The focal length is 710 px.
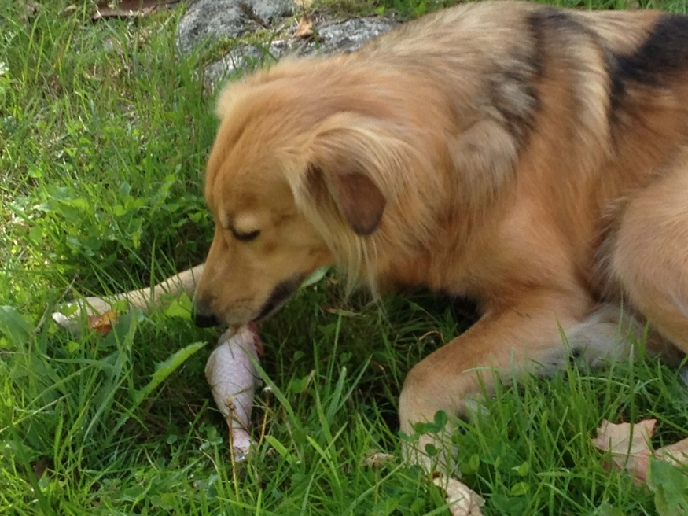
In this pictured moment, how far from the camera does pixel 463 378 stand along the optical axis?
220 centimetres

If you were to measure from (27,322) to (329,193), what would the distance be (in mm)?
1126

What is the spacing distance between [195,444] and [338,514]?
58 centimetres

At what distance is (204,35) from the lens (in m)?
3.87

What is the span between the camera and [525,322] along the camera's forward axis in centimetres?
227

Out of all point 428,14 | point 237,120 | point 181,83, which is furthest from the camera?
point 181,83

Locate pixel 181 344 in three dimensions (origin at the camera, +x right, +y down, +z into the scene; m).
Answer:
(-0.55, 0.29, 2.41)

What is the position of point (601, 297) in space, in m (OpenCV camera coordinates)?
(0.88, 0.14, 2.42)

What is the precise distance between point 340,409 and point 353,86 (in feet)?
3.18

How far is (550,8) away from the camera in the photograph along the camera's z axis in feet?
8.31

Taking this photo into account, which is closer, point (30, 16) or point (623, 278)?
point (623, 278)

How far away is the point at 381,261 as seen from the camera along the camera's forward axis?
7.28 ft

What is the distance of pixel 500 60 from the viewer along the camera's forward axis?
2270 mm

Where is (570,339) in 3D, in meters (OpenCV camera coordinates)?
(0.73, 0.26, 2.28)

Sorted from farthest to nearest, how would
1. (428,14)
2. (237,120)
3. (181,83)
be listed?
(181,83)
(428,14)
(237,120)

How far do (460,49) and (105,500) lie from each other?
1.72 metres

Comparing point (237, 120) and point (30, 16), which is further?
point (30, 16)

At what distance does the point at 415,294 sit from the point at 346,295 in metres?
0.28

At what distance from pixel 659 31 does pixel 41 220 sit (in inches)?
94.7

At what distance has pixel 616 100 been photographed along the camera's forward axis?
2.34 metres

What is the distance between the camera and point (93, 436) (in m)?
2.13

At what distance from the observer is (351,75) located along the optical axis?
82.5 inches

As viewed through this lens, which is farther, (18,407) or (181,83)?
(181,83)
